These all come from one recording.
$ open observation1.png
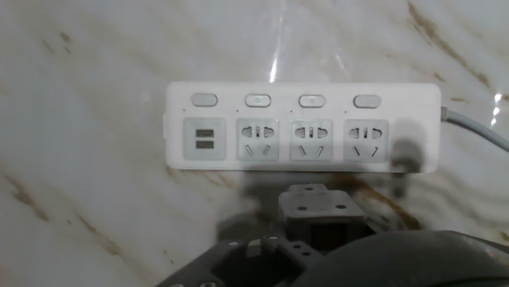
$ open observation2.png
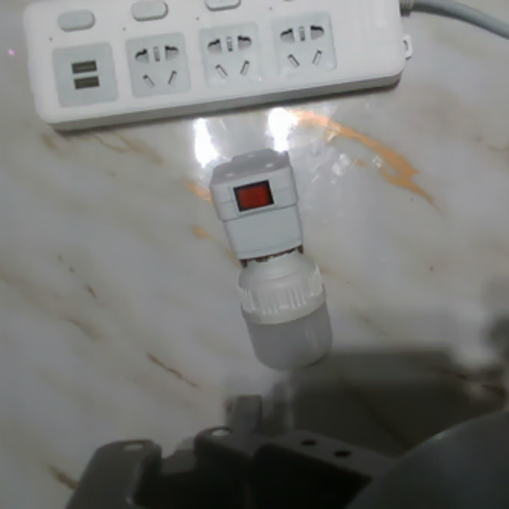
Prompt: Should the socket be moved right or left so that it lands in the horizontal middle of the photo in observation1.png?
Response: left

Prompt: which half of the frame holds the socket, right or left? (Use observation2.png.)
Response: left

